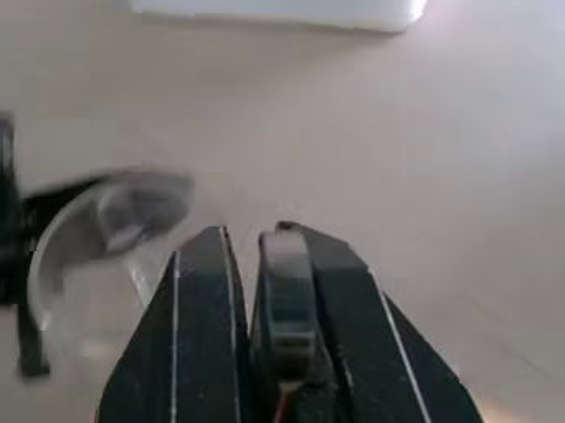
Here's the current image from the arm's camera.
<question>Camera-to-point (489, 377) range?</question>
<answer>286 mm</answer>
<question>which is deeper point (10, 255) or point (225, 374)</question>
<answer>point (10, 255)</answer>
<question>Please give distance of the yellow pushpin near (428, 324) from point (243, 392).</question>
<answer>not in frame</answer>
<question>Locate a mug with one point.</question>
<answer>(103, 240)</answer>
